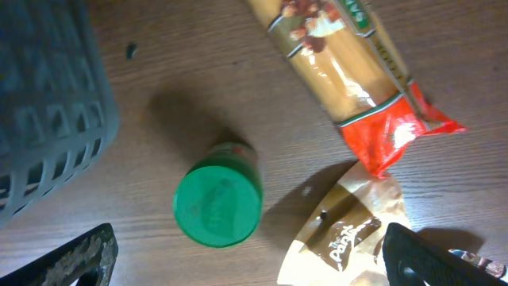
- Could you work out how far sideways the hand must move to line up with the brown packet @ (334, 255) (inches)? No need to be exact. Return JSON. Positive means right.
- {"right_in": 3}
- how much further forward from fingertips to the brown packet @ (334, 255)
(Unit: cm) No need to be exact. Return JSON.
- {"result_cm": 11}
